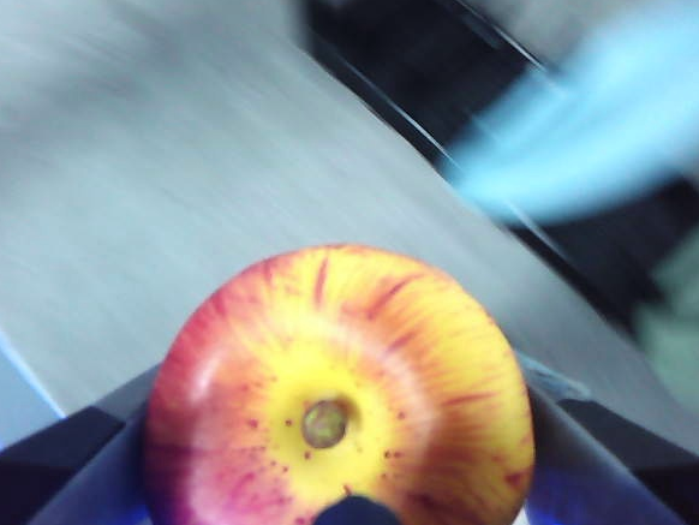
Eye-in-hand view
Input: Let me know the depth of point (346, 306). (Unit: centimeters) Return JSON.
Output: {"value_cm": 8.5}
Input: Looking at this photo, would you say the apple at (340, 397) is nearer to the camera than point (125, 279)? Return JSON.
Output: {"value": true}
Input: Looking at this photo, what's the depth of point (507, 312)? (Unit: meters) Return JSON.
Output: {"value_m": 0.375}
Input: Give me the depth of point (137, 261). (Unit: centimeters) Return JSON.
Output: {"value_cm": 38.9}
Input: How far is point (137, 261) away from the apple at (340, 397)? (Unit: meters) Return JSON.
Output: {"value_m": 0.342}
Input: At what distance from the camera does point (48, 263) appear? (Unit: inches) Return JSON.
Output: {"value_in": 15.4}
